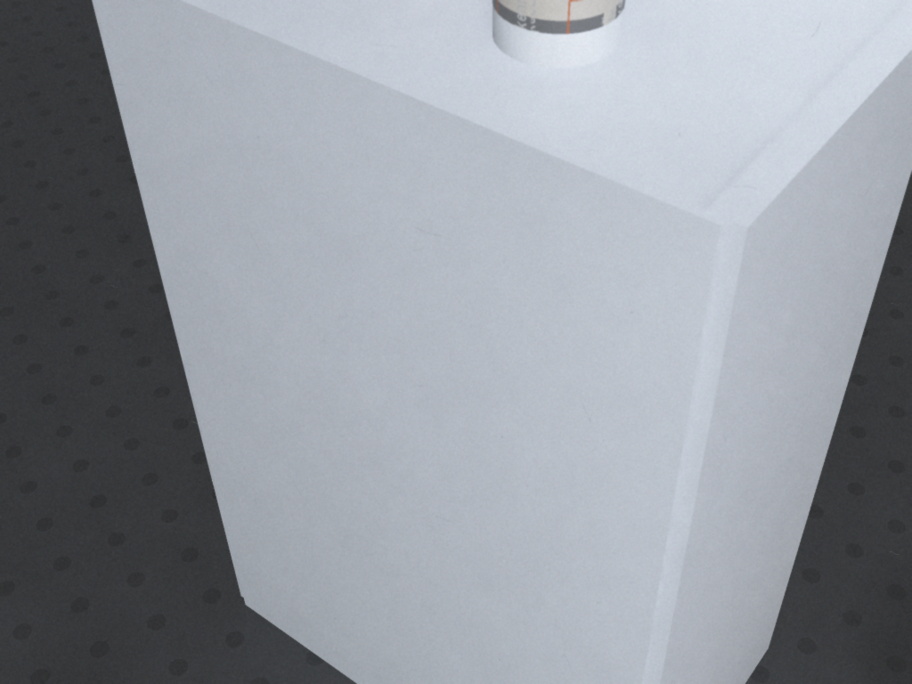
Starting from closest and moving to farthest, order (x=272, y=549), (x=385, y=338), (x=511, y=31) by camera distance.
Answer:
(x=511, y=31), (x=385, y=338), (x=272, y=549)

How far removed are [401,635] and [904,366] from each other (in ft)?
1.812

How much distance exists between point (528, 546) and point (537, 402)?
107mm

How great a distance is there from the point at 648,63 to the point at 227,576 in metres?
0.589

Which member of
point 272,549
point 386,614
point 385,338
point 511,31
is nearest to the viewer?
point 511,31

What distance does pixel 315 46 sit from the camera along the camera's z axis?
492 millimetres

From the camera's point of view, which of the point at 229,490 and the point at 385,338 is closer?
the point at 385,338

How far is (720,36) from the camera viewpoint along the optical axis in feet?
1.613

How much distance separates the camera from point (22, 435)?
1.033 meters

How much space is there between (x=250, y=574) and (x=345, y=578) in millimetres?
125

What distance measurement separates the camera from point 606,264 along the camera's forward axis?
0.452 m

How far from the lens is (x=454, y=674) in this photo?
749 mm

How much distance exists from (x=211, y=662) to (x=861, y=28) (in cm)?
62.3

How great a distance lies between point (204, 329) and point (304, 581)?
8.31 inches

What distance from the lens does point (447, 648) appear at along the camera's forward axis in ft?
2.407

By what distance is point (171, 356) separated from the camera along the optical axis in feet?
3.602

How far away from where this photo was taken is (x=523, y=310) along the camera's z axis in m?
0.499

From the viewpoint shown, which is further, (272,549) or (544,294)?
(272,549)

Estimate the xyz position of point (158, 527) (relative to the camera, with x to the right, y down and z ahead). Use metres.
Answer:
(-0.235, 0.147, 0.962)

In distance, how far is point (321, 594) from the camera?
807 mm

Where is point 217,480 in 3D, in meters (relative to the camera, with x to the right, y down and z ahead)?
(-0.157, 0.091, 0.804)

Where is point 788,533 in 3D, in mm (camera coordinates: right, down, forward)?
(201, 116, 735)
